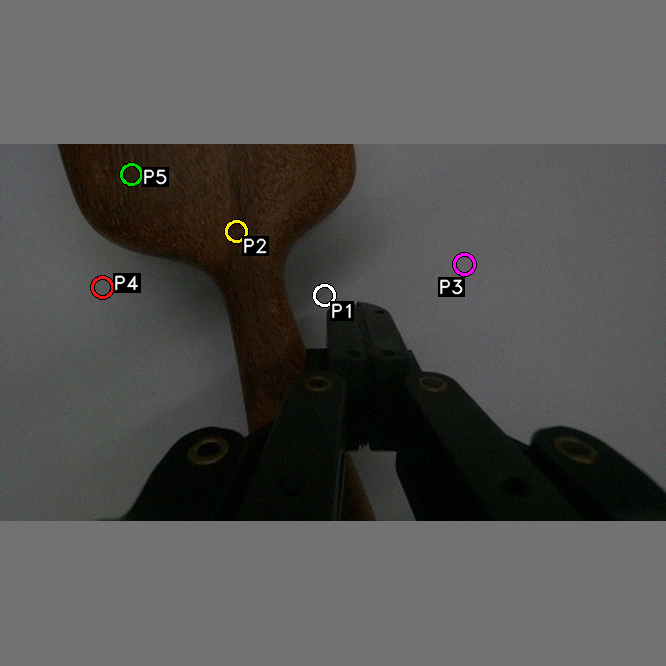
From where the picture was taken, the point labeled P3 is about 133 mm away.
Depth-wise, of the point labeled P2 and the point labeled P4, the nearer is the point labeled P2.
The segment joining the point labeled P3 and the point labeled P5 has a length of 113 mm.
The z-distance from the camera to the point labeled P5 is 84 mm.
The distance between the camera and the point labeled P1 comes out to 124 mm.
